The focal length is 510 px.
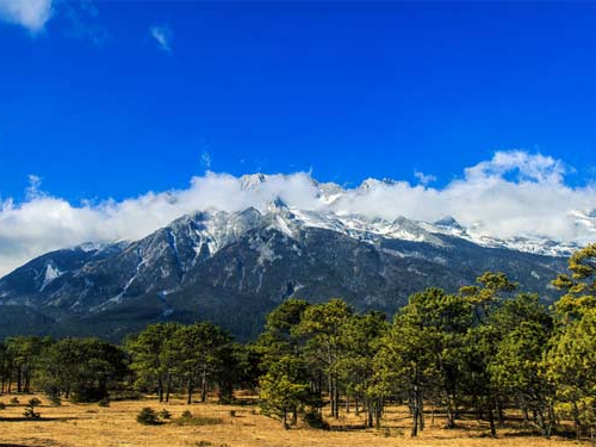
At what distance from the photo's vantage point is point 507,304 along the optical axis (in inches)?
2720

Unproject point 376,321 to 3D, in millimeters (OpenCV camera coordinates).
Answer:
(10955, 13758, 71730)

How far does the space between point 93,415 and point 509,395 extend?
152 ft

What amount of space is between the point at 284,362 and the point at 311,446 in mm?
15996

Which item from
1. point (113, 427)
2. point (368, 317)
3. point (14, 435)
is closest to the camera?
point (14, 435)

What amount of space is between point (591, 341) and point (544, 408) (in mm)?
20307

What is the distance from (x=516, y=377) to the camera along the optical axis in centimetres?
4171

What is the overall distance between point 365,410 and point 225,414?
19070mm

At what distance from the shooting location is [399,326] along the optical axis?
57363 millimetres

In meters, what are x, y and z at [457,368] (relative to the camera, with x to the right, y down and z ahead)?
(15.24, 13.96, 49.09)

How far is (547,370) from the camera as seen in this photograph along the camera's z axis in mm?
38726

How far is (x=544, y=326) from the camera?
63.3m

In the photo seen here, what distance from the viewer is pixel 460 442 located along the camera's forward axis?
4174cm

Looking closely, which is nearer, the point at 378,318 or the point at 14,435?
the point at 14,435

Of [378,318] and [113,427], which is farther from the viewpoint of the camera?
[378,318]

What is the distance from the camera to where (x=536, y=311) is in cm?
6815

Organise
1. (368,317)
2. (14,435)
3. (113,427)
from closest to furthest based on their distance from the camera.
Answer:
(14,435) → (113,427) → (368,317)

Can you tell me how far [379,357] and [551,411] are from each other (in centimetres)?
1579

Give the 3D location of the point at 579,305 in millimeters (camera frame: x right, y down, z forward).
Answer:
(32255, 9435, 58908)

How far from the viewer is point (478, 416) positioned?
60.8 metres

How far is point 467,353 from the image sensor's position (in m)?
50.2

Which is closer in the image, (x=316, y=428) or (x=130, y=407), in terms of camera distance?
(x=316, y=428)

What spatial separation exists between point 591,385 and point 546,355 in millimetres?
4234
